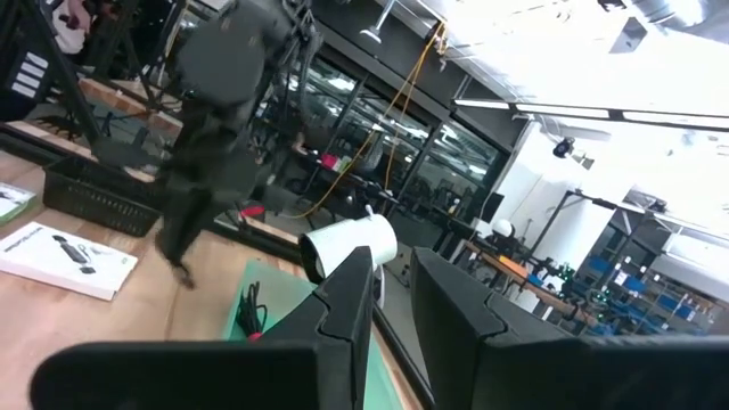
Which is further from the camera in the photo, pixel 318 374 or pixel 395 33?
pixel 395 33

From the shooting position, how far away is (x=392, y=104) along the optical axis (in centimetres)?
447.0

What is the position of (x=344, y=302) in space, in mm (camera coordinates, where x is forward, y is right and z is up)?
(71, -3, -19)

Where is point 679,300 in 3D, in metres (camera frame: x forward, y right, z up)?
(3.942, 3.402, -1.043)

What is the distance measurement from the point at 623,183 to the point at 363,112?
322.0 centimetres

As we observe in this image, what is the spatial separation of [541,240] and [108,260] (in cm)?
464.7

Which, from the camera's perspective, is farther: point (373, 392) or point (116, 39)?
point (116, 39)

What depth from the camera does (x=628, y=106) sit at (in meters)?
3.37

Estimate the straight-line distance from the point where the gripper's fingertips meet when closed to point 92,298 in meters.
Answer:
0.41

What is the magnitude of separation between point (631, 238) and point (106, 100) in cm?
507.0

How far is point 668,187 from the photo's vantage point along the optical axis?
13.696 feet

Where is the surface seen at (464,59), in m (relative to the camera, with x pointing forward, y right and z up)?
(4.442, 1.218, 1.720)

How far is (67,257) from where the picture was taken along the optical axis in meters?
0.40

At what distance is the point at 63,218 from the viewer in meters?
0.49

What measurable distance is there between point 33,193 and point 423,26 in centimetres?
449.7

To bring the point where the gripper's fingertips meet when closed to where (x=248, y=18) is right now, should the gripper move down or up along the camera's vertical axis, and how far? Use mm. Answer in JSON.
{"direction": "up", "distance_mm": 170}

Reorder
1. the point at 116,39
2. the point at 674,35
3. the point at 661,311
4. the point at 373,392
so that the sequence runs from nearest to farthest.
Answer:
the point at 373,392
the point at 116,39
the point at 674,35
the point at 661,311

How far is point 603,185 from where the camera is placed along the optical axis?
4.51 meters

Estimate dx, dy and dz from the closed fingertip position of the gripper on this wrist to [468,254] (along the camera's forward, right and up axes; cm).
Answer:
(364.3, 106.0, -50.2)

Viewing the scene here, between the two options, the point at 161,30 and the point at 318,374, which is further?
the point at 161,30

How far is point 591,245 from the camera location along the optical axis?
168.80 inches

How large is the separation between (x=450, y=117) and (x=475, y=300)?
15.915 feet

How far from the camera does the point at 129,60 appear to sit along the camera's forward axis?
1901mm

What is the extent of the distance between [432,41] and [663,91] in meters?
2.36

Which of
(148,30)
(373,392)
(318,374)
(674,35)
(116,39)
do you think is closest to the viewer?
(318,374)

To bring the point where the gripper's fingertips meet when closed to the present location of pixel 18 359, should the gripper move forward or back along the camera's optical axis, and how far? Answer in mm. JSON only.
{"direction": "forward", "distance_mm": 174}

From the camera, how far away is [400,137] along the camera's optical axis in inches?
179.96
